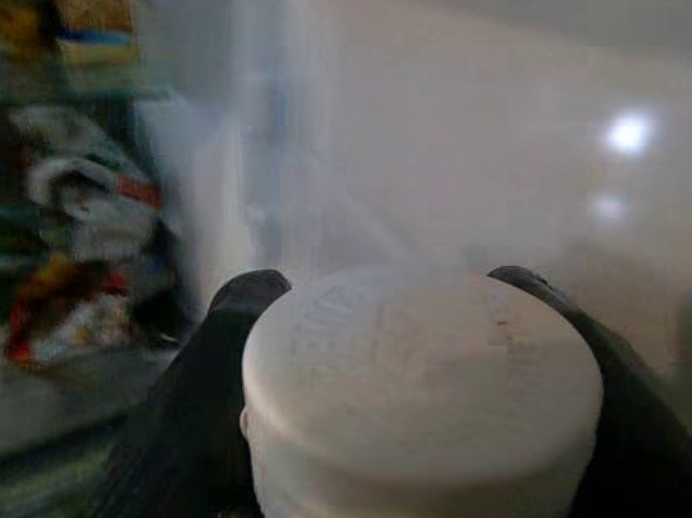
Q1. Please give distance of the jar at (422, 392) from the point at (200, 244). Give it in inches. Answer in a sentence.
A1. The real-world distance between the jar at (422, 392) and the point at (200, 244) is approximately 19 inches.

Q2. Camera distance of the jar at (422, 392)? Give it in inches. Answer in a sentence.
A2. The z-distance from the camera to the jar at (422, 392) is 2 inches.

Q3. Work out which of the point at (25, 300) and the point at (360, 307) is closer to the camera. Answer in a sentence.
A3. Comparing the point at (25, 300) with the point at (360, 307), the nearer to the camera is the point at (360, 307).

